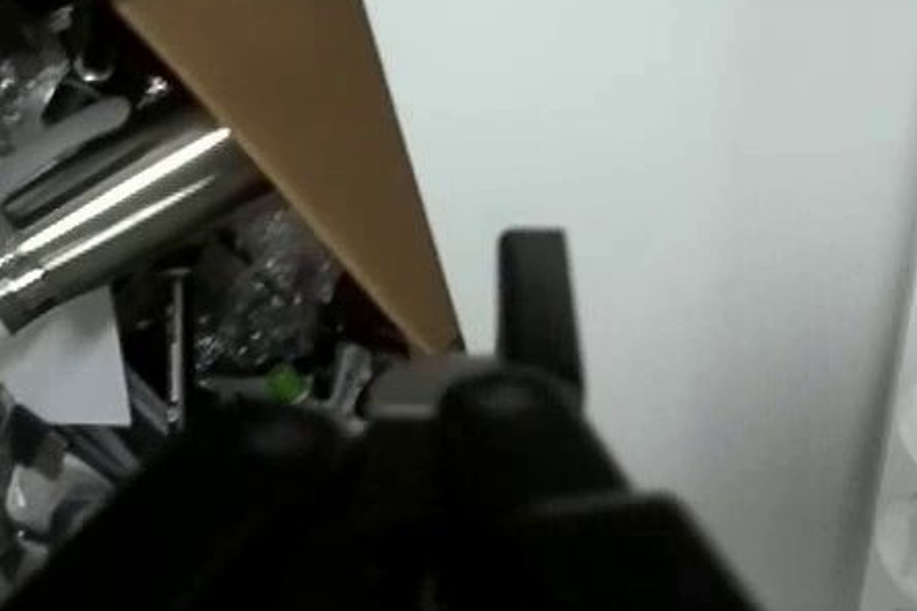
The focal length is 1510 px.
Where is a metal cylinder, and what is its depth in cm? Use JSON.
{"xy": [143, 190], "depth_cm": 98.6}
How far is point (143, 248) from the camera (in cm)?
100.3
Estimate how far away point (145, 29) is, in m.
0.946
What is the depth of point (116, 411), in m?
1.145
